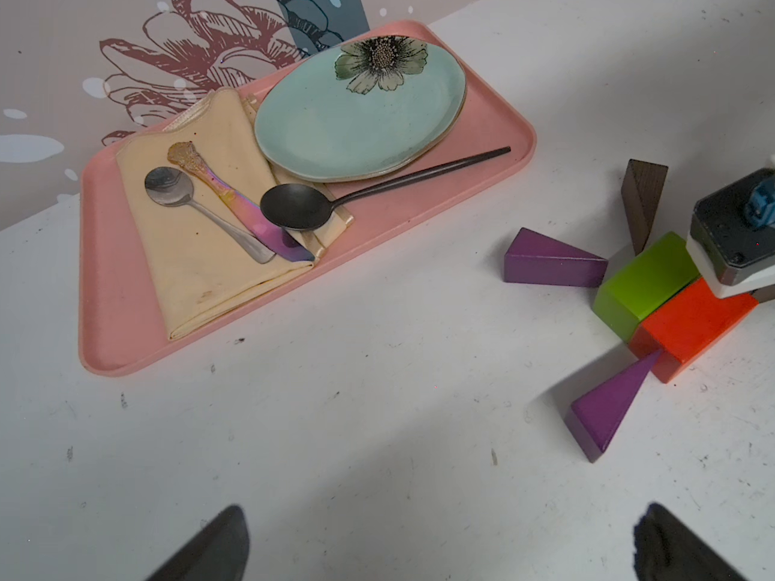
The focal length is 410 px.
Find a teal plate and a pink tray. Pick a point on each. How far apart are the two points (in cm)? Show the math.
Teal plate: at (368, 104), depth ≈ 39.5 cm
Pink tray: at (124, 341), depth ≈ 29.9 cm
Gap across the image ≈ 26.3 cm
Depth gap = 39.5 − 29.9 = 9.6 cm
Total distance = √(gap across the image² + depth gap²) = √(26.3² + 9.6²) = 28.0 cm
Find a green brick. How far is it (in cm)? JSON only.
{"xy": [660, 271], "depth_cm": 23.9}
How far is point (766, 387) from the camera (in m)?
0.23
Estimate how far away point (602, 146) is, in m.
0.34
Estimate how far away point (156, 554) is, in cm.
22.6
